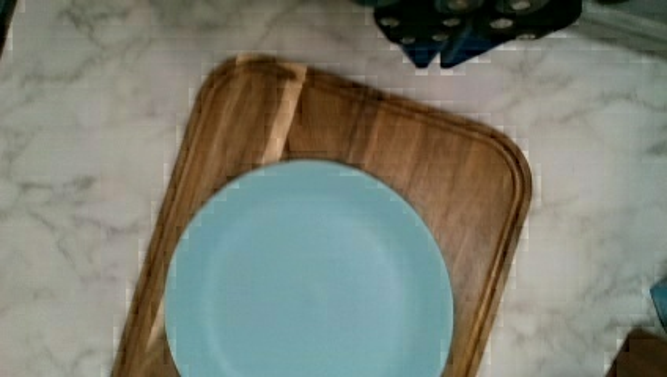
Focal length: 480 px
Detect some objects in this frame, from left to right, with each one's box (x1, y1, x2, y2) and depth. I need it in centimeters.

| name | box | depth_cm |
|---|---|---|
| wooden cutting board | [113, 55, 532, 377] | 43.5 |
| teal object | [165, 160, 453, 377] | 44.2 |

